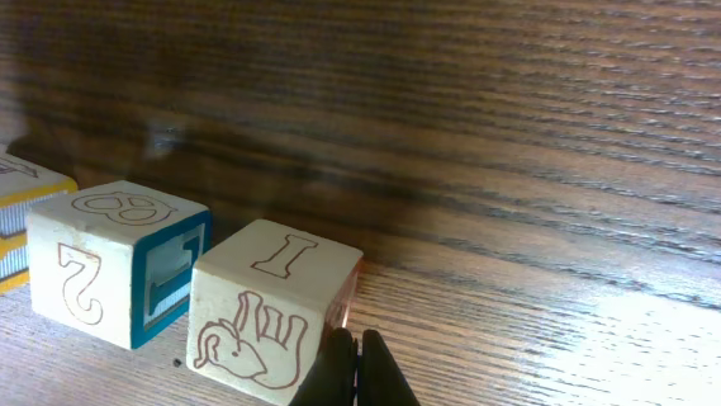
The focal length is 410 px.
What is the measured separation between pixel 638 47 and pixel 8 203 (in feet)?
0.509

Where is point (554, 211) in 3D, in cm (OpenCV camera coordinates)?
(4.4, 0.2, 9.4)

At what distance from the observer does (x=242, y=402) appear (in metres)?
0.137

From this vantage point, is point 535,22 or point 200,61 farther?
point 200,61

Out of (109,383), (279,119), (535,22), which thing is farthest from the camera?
(109,383)

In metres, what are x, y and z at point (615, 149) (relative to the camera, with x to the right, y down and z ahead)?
(0.054, -0.011, 0.087)

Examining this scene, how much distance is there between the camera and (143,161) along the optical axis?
0.120 meters

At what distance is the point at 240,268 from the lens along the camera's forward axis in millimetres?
88

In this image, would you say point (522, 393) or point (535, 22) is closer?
point (535, 22)

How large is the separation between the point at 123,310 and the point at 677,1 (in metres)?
0.133

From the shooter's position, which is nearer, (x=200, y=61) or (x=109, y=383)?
(x=200, y=61)

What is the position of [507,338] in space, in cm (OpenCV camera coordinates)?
(3.8, 3.5, 10.6)

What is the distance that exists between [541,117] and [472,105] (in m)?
0.015

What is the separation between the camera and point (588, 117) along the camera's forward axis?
0.087m

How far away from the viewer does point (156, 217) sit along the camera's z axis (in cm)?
10.4

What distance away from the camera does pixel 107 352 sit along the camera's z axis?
0.148m

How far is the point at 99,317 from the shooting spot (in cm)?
9.8

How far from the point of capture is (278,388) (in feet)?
0.289

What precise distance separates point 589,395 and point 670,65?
0.079 metres

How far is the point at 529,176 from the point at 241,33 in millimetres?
77

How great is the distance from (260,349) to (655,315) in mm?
89

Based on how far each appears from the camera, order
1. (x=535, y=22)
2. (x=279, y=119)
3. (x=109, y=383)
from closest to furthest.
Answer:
(x=535, y=22)
(x=279, y=119)
(x=109, y=383)

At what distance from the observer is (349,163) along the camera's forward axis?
0.103 m
